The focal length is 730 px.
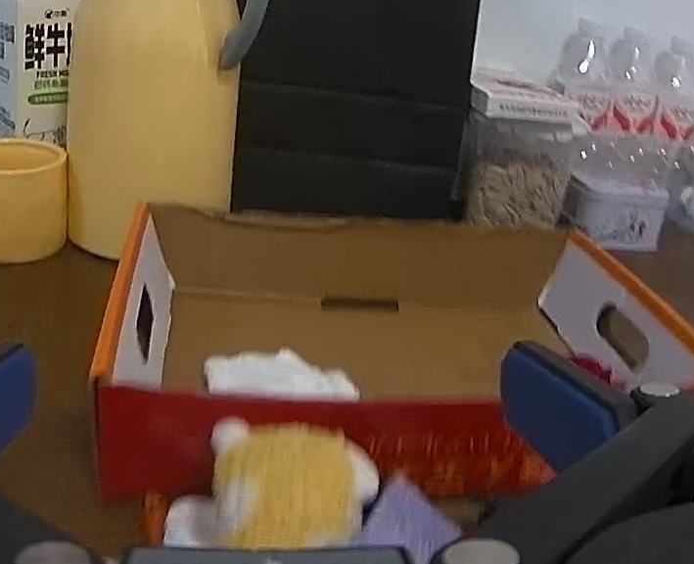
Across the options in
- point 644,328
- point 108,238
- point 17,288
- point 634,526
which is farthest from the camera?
point 108,238

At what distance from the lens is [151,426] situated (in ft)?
0.984

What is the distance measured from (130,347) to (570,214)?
53.7 centimetres

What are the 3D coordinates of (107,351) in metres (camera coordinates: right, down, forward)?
(-0.104, 0.032, 0.310)

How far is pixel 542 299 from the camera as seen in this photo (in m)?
0.569

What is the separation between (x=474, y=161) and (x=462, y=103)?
0.062m

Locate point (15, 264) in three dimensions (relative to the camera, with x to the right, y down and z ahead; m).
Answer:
(-0.254, -0.008, 0.523)

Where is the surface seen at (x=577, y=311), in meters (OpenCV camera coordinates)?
(0.170, 0.026, 0.525)

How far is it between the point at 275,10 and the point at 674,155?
49.4cm

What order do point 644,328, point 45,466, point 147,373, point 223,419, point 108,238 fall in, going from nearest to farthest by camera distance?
point 223,419, point 45,466, point 147,373, point 644,328, point 108,238

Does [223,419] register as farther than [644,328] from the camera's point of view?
No

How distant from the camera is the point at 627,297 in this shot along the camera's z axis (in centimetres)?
47.1

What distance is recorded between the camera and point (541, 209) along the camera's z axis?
28.35 inches

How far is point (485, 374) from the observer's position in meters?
0.480

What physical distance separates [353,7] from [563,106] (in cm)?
21.9

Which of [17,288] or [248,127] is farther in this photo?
[248,127]

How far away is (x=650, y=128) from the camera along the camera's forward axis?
2.556ft

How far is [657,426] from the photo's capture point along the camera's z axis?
0.303 ft

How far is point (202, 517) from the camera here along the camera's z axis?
0.948ft

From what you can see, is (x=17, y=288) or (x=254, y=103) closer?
(x=17, y=288)

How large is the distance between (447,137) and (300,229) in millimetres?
243

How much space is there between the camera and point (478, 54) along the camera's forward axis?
30.68 inches
